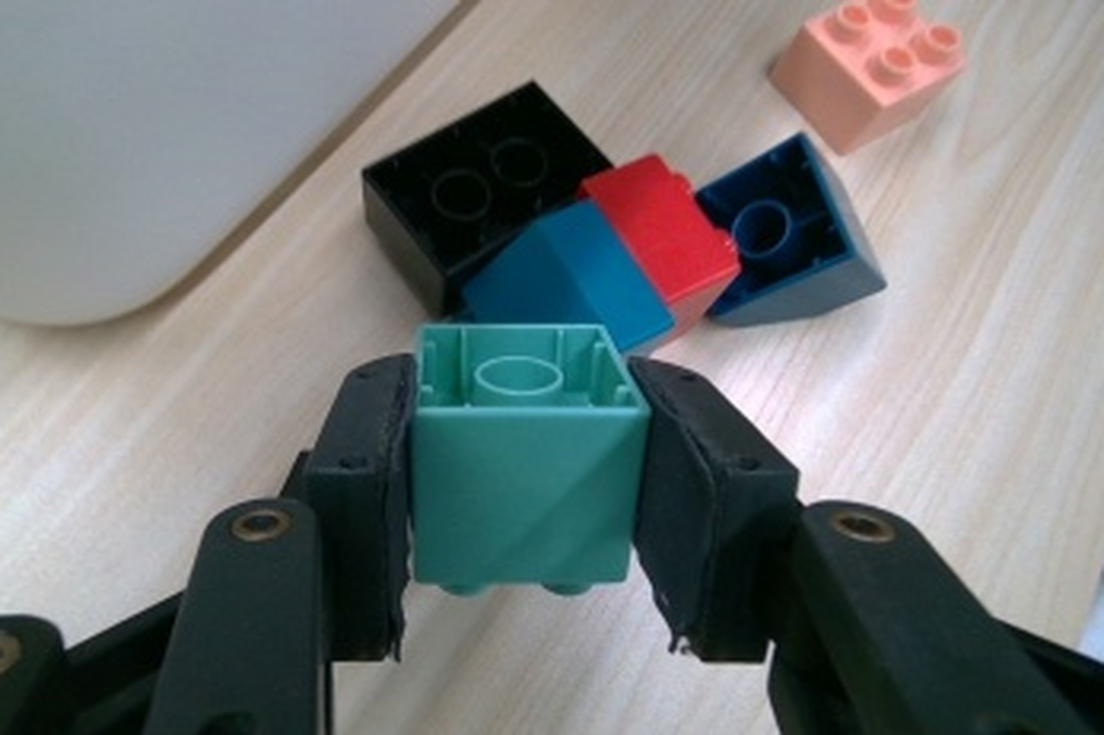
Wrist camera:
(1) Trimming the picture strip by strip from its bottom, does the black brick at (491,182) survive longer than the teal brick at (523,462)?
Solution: yes
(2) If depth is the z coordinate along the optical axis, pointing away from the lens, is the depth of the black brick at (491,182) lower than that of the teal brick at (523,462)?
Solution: no
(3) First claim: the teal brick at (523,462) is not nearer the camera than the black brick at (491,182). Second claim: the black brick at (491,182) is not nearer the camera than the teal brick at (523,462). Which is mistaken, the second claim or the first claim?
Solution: the first claim
